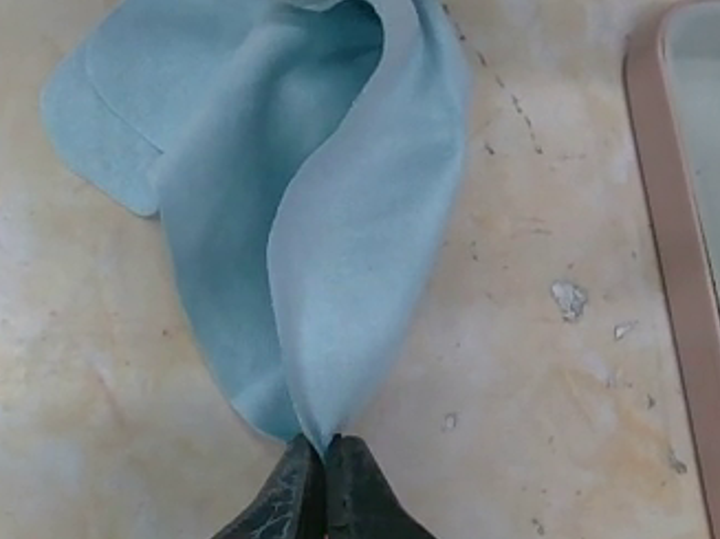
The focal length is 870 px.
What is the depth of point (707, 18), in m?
0.20
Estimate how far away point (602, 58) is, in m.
0.20
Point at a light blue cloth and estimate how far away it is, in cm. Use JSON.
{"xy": [289, 130], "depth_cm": 15.5}
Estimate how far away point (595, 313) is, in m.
0.19
